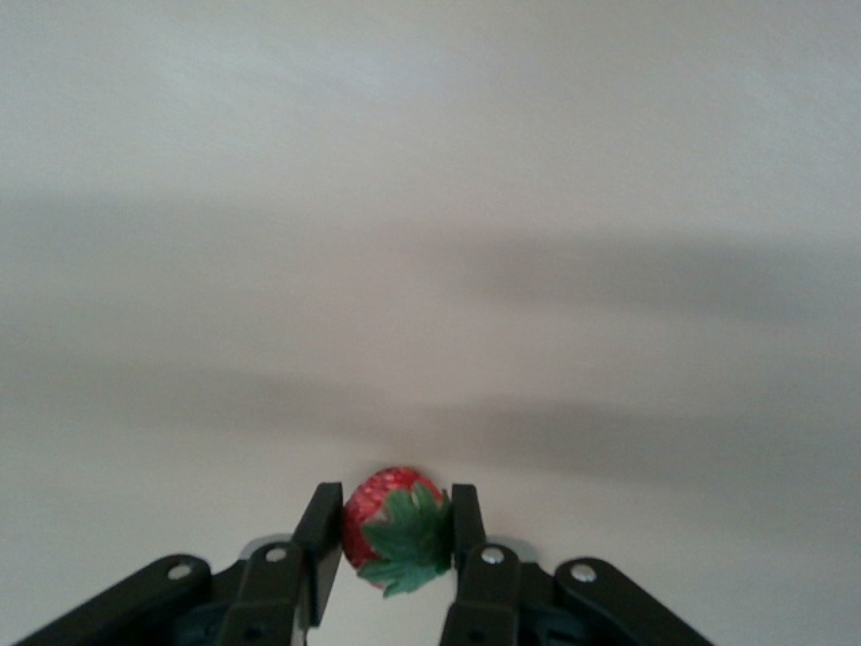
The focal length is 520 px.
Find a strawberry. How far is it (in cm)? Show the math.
Pixel: (396, 539)
Opposite edges: (396, 467), (396, 594)
Size in pixels = 594 − 467 = 127 px
True size ≈ 3.4 cm
Depth = focal length × true size / size in pixels = 520 × 3.4 / 127 = 13.9 cm
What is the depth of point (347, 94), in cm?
21.7
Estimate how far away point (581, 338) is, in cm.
23.9
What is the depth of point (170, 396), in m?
0.271
